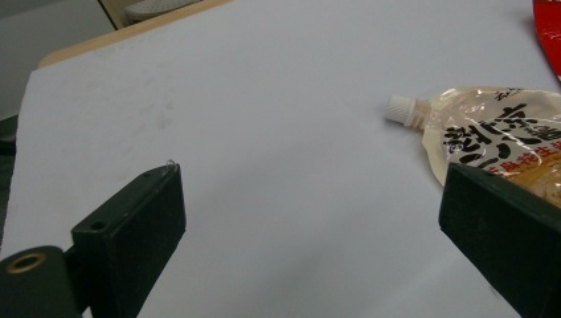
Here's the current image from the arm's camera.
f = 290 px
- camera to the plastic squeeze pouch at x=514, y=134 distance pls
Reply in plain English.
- The depth is 6.9 in.
